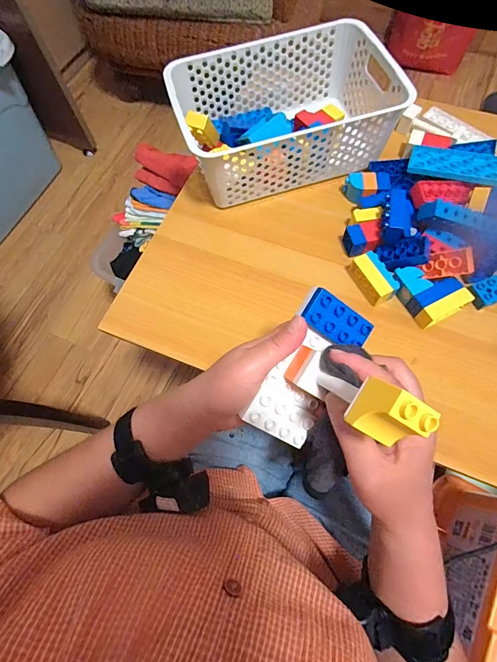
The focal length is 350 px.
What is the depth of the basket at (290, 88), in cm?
52.3
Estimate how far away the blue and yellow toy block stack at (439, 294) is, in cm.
44.5
